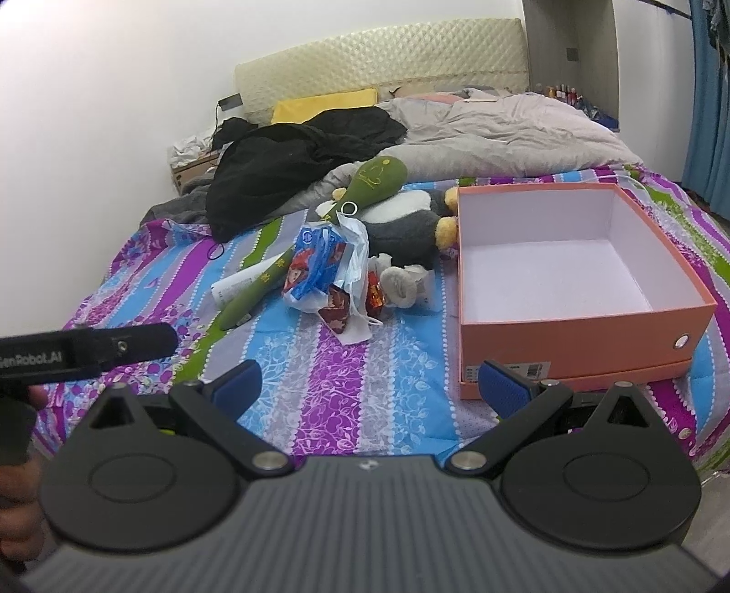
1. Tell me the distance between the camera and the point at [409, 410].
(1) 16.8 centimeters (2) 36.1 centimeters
2
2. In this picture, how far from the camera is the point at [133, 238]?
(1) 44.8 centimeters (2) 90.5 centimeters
2
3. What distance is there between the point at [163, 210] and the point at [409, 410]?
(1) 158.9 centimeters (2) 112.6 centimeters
2
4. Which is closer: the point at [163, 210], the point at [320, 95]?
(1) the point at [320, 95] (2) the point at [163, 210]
2
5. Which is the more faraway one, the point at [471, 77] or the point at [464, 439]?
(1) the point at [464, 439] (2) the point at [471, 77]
2
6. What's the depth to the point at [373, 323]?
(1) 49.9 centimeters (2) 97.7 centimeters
1
